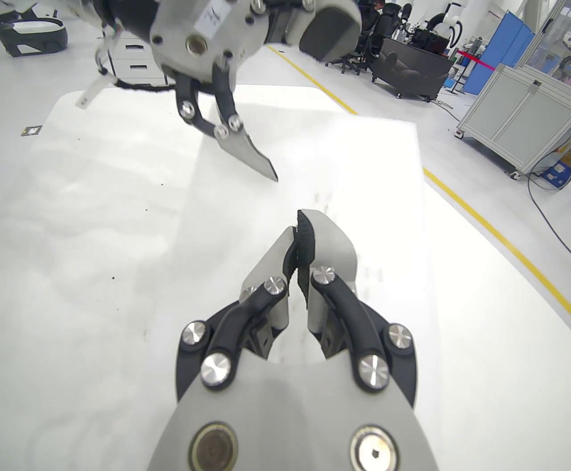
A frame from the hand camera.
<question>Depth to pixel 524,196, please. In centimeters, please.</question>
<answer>I'd say 204.1 centimeters.</answer>
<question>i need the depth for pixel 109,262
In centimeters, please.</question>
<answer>Approximately 19.9 centimeters.</answer>
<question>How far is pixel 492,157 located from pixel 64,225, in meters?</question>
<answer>Estimated: 3.690 meters.</answer>
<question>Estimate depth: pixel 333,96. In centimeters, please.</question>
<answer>It's roughly 285.8 centimeters from the lens.</answer>
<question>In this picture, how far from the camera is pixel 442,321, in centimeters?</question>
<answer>Pixel 442,321 sits about 21.2 centimeters away.</answer>
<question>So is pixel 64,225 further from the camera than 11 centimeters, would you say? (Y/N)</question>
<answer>Y</answer>
